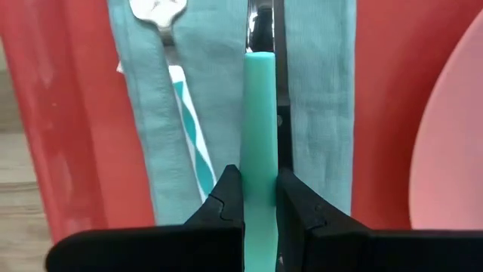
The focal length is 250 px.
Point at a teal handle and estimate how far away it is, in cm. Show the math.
Location: (259, 157)
Opposite edges: (240, 162), (277, 162)
Size in pixels = 277 - 240 = 37 px
Physical size: about 1.5 cm
Depth = focal length * physical size / size in pixels = 250 * 1.5 / 37 = 10.1 cm
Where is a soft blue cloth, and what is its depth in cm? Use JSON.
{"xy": [210, 26], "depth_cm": 12.9}
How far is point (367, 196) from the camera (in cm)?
15.7
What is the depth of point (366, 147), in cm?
14.9
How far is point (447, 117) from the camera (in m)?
0.132
